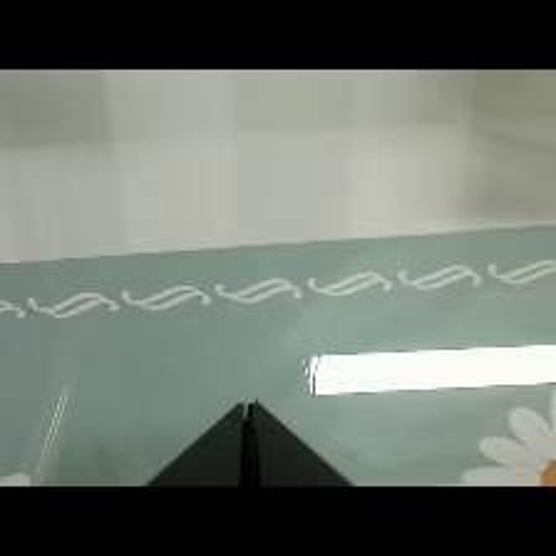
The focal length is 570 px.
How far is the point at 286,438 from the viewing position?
162mm

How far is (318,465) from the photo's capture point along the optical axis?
14.4cm
